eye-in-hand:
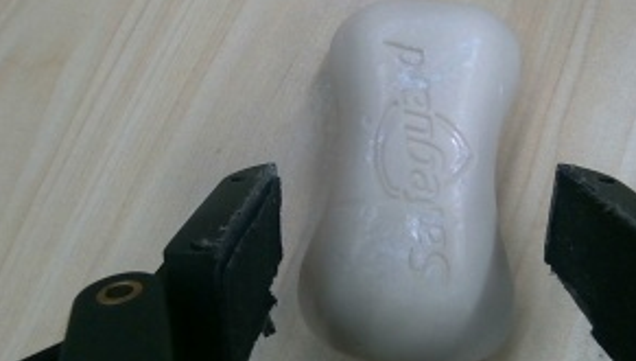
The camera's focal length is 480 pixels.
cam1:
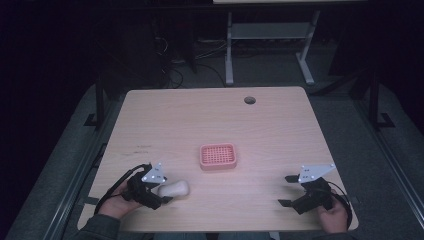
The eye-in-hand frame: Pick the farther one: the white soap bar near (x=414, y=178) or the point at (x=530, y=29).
point at (x=530, y=29)
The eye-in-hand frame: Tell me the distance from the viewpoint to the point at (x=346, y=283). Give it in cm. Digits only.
10.5
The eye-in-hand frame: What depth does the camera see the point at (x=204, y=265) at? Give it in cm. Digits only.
7.0
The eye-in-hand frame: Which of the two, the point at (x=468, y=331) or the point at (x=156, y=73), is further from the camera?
point at (x=156, y=73)
